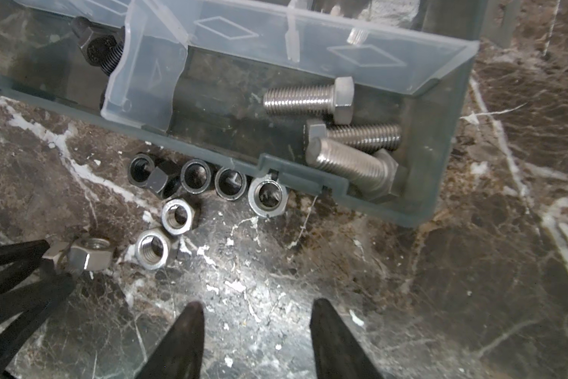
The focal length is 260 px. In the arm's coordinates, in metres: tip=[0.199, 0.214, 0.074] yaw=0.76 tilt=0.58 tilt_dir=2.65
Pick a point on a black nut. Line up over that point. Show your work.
Black nut: at (163, 180)
Spot straight below the gripper: (277, 263)
Gap right in the image: about -0.065 m
Gap up in the image: about 0.048 m
Image right, in the arm's axes = (cos(yaw), sin(yaw)) = (cos(0.76), sin(0.76)) = (0.725, 0.689)
Image up, in the arm's axes = (-sin(yaw), cos(yaw)) = (-0.689, 0.725)
Move = gap right * image right + gap up * image up = -0.065 * (0.725, 0.689) + 0.048 * (-0.689, 0.725) = (-0.080, -0.010) m
Goal = tip + move = (0.199, 0.214) + (-0.080, -0.010) = (0.119, 0.204) m
Distance to move = sqrt((-0.080)^2 + (-0.010)^2) = 0.081 m
Lined up to begin with (within 0.02 m)? 0.081 >= 0.02, so no
